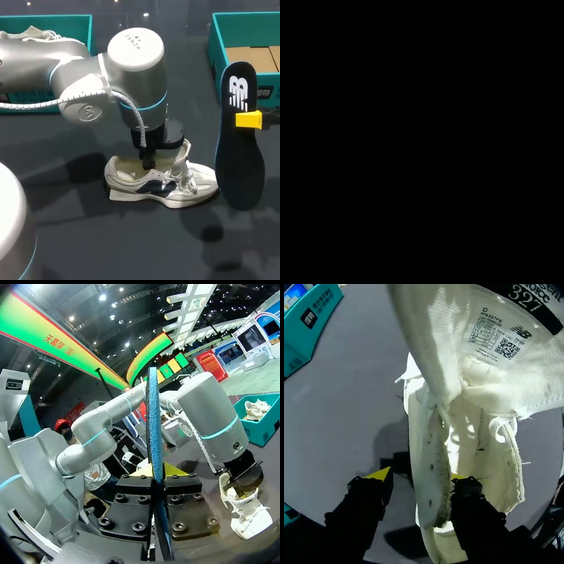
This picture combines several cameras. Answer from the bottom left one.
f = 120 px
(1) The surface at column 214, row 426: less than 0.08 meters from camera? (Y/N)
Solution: N
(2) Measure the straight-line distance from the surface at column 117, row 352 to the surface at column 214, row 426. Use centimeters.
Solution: 792.7 centimeters
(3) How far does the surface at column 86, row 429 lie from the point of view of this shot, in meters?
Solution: 0.421 meters
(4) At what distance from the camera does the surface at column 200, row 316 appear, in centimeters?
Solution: 491.3 centimeters
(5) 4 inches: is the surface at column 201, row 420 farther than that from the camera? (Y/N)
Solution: Y
